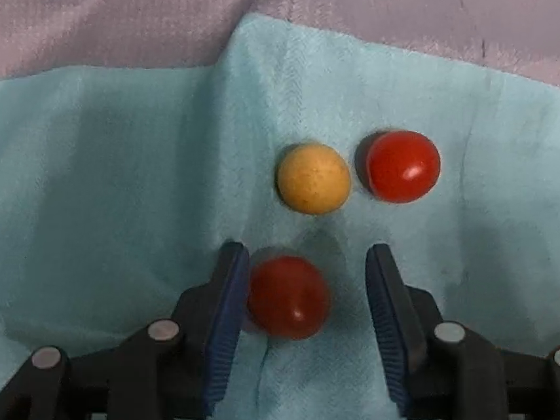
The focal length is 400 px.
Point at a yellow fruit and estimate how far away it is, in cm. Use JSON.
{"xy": [313, 178], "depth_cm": 13.8}
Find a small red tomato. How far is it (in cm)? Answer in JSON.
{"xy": [287, 297], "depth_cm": 12.0}
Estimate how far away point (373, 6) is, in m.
0.165
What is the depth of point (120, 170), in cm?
14.9
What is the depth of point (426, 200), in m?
0.164
